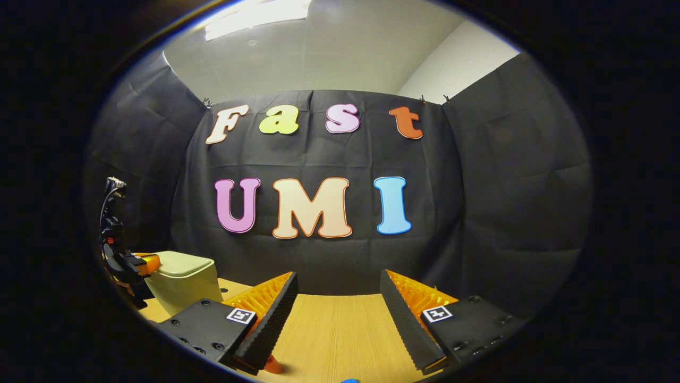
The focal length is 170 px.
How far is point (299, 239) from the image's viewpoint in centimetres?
73.6

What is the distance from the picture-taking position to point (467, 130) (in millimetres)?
779

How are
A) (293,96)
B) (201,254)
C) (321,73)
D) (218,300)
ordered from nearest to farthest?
(218,300) → (201,254) → (293,96) → (321,73)

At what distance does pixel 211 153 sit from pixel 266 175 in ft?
1.53

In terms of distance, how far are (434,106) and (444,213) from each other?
37.00 inches

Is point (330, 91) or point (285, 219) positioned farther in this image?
point (330, 91)

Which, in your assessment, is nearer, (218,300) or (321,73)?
(218,300)

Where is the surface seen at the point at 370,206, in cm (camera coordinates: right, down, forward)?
(14.0, 5.3, 77.7)

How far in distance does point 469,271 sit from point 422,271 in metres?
0.31

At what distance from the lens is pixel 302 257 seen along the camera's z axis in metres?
0.72

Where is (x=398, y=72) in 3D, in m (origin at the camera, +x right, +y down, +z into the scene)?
(0.814, -1.945, 1.639)

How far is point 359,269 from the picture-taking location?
28.04 inches

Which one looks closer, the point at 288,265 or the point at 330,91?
the point at 288,265

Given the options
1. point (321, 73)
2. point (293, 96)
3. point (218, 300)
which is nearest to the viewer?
point (218, 300)

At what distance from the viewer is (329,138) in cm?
86.7

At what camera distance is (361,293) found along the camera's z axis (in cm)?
69.0

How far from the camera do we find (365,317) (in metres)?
0.50

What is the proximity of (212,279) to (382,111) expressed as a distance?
1233 mm

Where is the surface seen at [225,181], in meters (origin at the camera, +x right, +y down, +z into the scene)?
(-0.624, -0.089, 0.772)

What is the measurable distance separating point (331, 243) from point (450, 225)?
63.3 centimetres

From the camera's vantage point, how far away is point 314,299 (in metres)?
0.65

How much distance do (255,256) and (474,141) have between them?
1.41 m

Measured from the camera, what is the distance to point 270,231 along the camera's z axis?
28.88 inches
